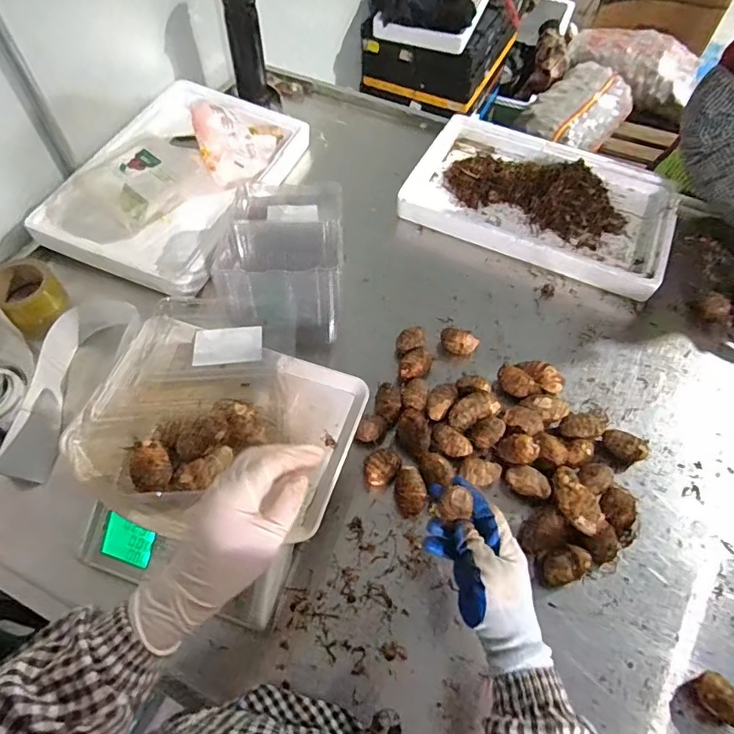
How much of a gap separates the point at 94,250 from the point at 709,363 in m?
0.999

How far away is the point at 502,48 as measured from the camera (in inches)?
75.12

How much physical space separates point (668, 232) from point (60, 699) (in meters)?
1.021

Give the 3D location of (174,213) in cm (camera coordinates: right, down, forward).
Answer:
(-33.7, -26.8, 85.2)

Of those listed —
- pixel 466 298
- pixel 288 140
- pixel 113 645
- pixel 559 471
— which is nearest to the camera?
pixel 113 645

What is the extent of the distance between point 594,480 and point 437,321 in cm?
33.5

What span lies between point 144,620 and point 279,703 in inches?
8.42

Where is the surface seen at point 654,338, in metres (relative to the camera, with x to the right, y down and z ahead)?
(0.479, -0.047, 0.810)

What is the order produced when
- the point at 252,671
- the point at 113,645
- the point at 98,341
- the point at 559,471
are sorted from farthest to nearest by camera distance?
1. the point at 98,341
2. the point at 559,471
3. the point at 252,671
4. the point at 113,645

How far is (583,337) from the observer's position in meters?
0.796

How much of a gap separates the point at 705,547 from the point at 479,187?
689 millimetres

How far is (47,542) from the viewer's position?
23.44 inches

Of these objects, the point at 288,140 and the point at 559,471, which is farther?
the point at 288,140

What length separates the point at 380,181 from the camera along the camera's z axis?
37.82 inches

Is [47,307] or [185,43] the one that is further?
[185,43]

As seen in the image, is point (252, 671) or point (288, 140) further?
point (288, 140)

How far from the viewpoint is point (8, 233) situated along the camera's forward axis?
79.5cm

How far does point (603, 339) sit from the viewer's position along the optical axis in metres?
0.796

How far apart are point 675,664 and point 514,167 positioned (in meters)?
0.827

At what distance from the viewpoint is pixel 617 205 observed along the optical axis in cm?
94.4

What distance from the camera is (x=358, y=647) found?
54.6 centimetres

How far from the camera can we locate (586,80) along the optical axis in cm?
210.3

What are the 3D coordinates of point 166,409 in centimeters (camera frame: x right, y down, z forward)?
(-23.3, 4.9, 56.5)
